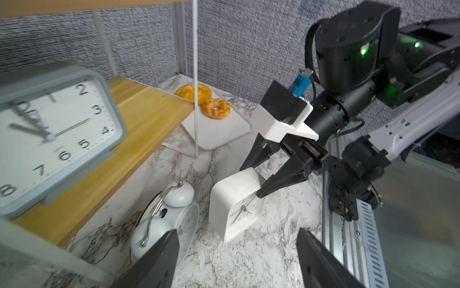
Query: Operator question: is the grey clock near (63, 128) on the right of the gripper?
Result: no
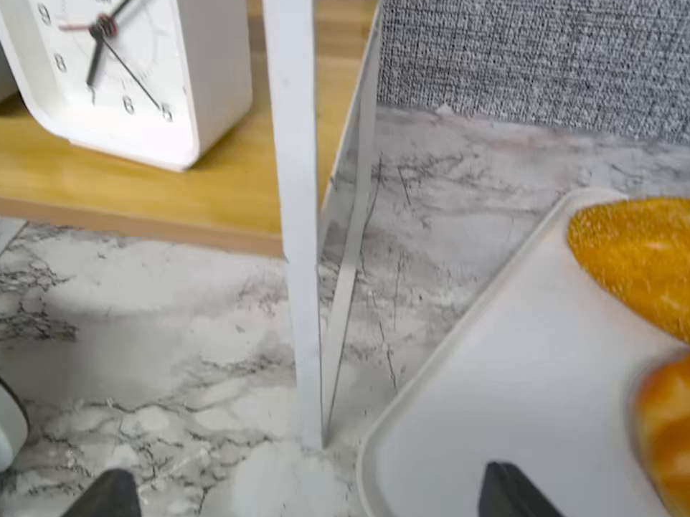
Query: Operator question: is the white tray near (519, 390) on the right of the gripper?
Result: yes
